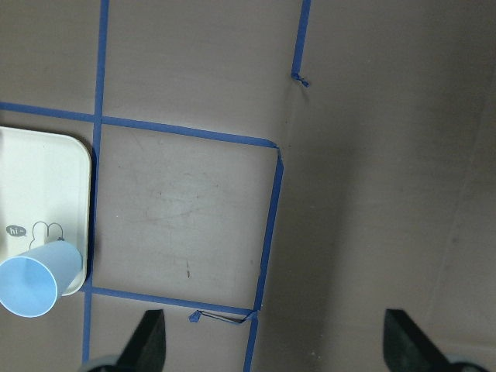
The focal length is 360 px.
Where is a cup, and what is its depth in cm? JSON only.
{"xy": [35, 277], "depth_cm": 47.5}
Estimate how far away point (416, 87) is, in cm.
44.1
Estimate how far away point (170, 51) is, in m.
0.441
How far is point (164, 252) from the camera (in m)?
0.495
